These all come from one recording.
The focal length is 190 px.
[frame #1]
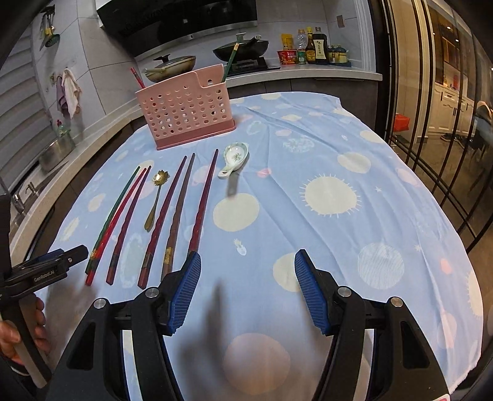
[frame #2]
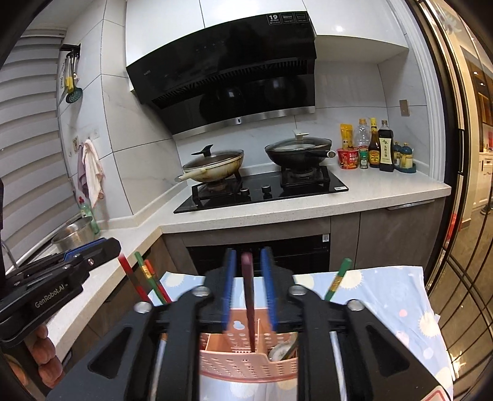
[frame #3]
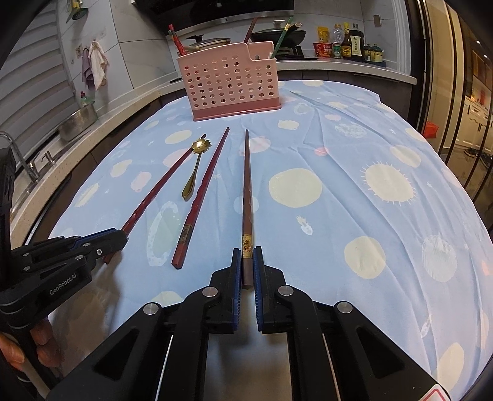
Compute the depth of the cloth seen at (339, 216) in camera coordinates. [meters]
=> 0.147 m
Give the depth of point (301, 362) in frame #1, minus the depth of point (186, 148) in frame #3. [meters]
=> -0.177 m
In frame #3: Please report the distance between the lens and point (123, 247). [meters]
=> 0.156 m
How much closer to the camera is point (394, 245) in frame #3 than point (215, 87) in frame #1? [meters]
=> 0.195 m
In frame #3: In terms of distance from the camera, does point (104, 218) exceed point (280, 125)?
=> no
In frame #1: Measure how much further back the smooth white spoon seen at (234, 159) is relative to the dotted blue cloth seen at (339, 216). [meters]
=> 0.105 m
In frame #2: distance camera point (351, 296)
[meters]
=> 0.327 m
